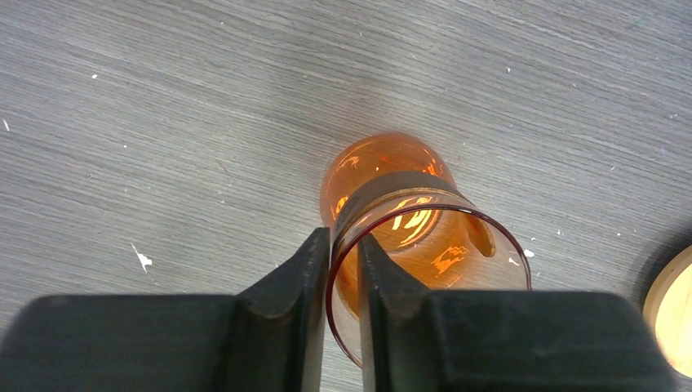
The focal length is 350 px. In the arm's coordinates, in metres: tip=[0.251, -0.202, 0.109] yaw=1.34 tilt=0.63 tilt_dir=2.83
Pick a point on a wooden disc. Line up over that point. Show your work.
Wooden disc: pixel (669, 297)
Going straight down, the gripper lands at: (334, 194)
Error right in the image ≈ 0.230 m
Error up in the image ≈ -0.071 m
Image right, in the arm's axes = (cos(yaw), sin(yaw)) = (cos(1.34), sin(1.34)) = (0.229, 0.973)
Image up, in the arm's axes = (-sin(yaw), cos(yaw)) = (-0.973, 0.229)
Move = error right × image right + error up × image up = 0.230 × (0.229, 0.973) + (-0.071) × (-0.973, 0.229) = (0.122, 0.208) m
Target = tip + move = (0.251, -0.202) + (0.122, 0.208) = (0.373, 0.006) m
Distance to move = √(0.122² + 0.208²) = 0.241 m
Lined up before the move (within 0.02 m)? 0.241 ≥ 0.02, so no
